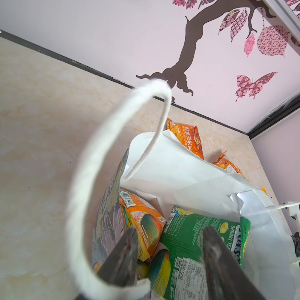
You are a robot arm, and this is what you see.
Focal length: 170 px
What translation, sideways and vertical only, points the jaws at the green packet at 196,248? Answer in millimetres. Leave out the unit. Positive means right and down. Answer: +41, +142
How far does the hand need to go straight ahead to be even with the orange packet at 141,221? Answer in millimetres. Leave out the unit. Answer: 122
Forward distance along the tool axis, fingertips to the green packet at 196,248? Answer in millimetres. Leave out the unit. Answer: 87
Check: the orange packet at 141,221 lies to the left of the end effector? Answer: yes
